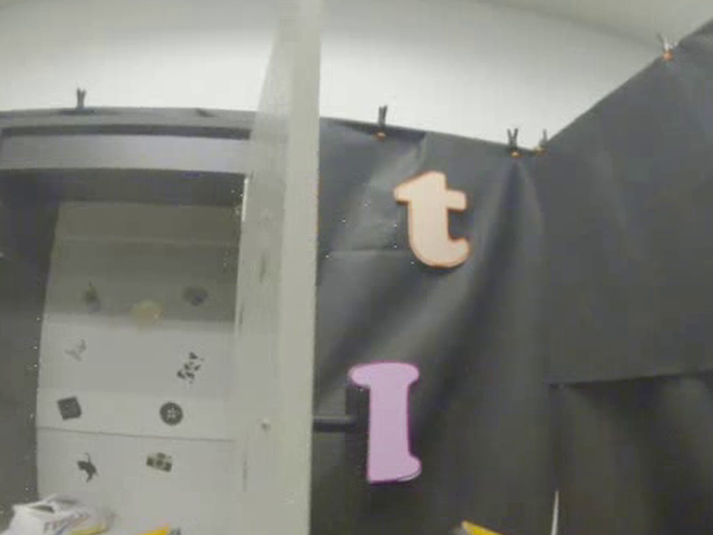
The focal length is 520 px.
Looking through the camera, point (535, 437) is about 1.121 m away.
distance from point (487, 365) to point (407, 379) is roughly 0.199 m
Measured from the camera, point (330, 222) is 1.203 m away.
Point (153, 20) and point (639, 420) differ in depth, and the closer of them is point (639, 420).
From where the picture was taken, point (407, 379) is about 1.122 m away.
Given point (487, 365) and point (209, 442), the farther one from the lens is point (487, 365).
